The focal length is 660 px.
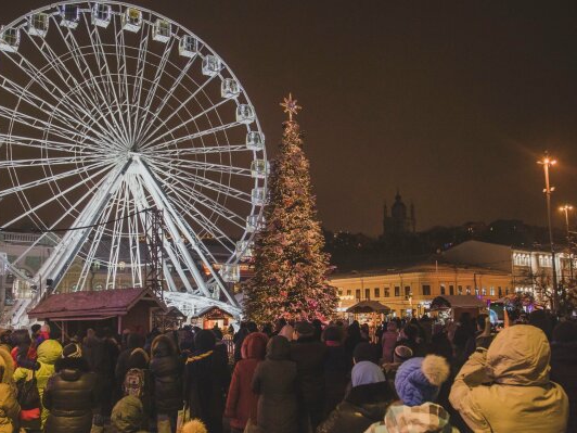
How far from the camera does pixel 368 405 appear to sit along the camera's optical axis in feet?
16.6

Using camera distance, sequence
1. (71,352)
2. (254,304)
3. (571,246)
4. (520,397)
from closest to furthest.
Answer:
(520,397)
(71,352)
(254,304)
(571,246)

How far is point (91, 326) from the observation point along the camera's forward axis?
2269cm

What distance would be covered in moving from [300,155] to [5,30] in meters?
14.3

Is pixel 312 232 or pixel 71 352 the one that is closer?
pixel 71 352

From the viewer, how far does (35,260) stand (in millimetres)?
61954

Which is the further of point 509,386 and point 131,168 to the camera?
point 131,168

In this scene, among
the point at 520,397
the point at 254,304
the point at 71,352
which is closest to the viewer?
the point at 520,397

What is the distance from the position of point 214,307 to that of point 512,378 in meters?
27.1

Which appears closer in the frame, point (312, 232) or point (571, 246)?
point (312, 232)

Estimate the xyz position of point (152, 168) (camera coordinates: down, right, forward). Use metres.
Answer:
(-2.27, -6.49, 31.39)

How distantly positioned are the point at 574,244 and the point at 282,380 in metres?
43.6

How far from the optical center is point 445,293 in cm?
7606

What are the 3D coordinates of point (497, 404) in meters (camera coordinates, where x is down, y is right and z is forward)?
(1.16, 1.29, 4.12)

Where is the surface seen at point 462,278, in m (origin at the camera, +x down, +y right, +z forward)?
(7.45, 20.95, 80.27)

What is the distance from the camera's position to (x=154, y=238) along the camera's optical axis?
2814 cm

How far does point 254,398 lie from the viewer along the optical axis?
305 inches

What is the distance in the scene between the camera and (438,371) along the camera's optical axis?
4.34 m

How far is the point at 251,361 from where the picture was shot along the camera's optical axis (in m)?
7.94

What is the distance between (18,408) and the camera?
273 inches

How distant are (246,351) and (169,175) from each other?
2441 cm

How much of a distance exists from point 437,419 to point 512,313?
29.6 feet

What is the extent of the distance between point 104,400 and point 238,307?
23.9m
